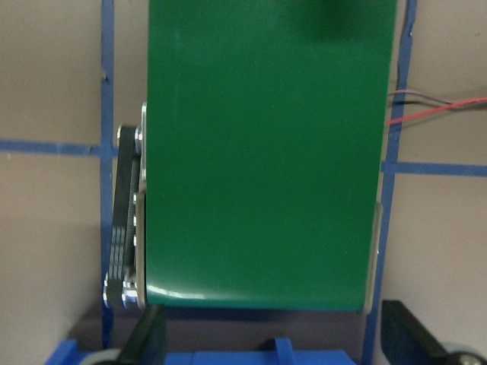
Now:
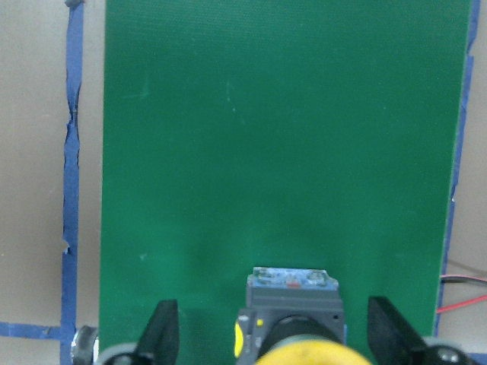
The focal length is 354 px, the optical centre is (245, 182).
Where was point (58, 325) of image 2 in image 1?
[98, 143]
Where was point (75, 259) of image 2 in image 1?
[111, 85]
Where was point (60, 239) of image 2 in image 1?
[99, 68]
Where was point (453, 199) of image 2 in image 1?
[411, 33]
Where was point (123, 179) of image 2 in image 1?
out of view
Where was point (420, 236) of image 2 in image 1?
[380, 11]
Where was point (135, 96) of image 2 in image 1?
out of view
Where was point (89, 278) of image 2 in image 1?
[123, 102]
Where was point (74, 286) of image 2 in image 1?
[111, 109]
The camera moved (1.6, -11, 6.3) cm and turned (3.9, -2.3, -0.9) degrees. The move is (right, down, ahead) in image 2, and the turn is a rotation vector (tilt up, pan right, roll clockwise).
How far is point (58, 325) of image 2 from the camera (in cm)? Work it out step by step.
Match in image 1: (98, 143)
Lens distortion: small
Without the rotation = (98, 143) rotated by (-3.9, 2.3, 0.9) degrees = (116, 166)
Disparity in y = 166 − 325 = -159 px
Pixels from centre = 166 − 182 = -16 px
Depth = (focal length × move down − pixels from centre × move ahead) ÷ disparity = (354 × (-11) − (-16) × 6.3) ÷ (-159) = (-3894 − (-100.8)) ÷ (-159) = -3793.2 ÷ (-159) = 23.9 cm
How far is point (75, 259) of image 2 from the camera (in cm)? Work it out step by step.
Match in image 1: (111, 85)
Lens distortion: small
Without the rotation = (111, 85) rotated by (-3.9, 2.3, 0.9) degrees = (130, 110)
Disparity in y = 110 − 259 = -149 px
Pixels from centre = 110 − 182 = -72 px
Depth = (focal length × move down − pixels from centre × move ahead) ÷ disparity = (354 × (-11) − (-72) × 6.3) ÷ (-149) = (-3894 − (-453.6)) ÷ (-149) = -3440.4 ÷ (-149) = 23.1 cm
